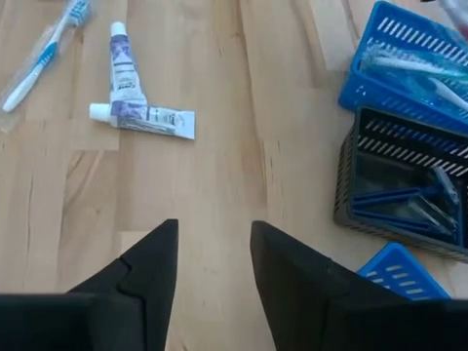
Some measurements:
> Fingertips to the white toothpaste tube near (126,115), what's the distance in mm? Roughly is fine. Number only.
213
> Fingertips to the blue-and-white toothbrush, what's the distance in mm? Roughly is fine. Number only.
339
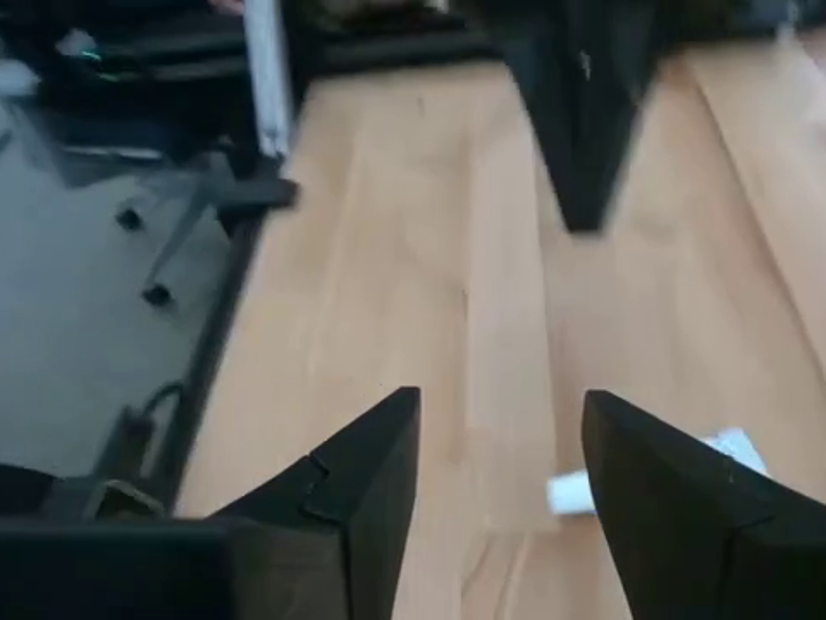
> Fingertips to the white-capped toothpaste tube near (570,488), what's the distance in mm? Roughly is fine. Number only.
155
